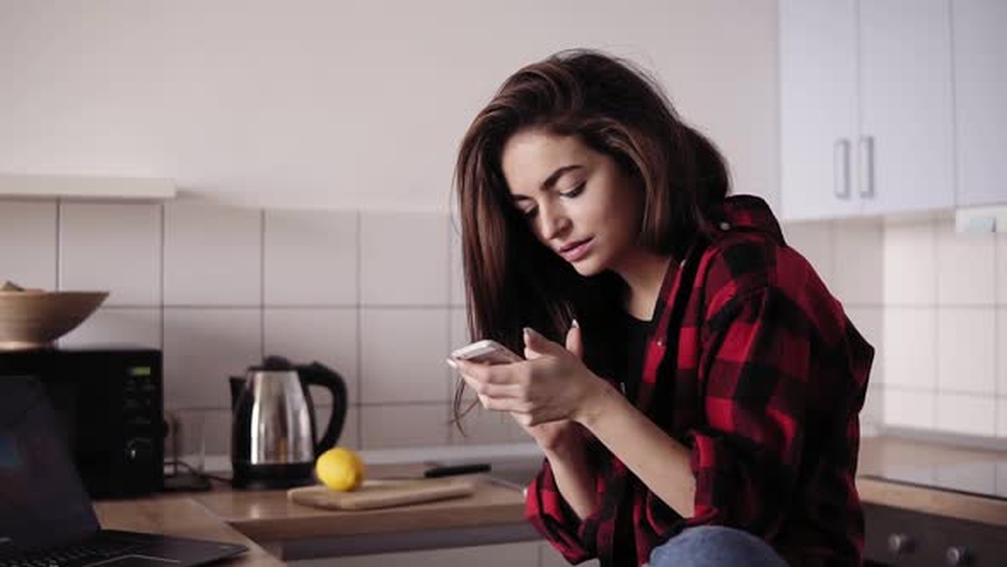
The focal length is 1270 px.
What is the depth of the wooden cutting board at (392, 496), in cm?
214.8
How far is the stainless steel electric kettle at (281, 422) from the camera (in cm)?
231.2
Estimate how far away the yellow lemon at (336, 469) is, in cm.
218.9
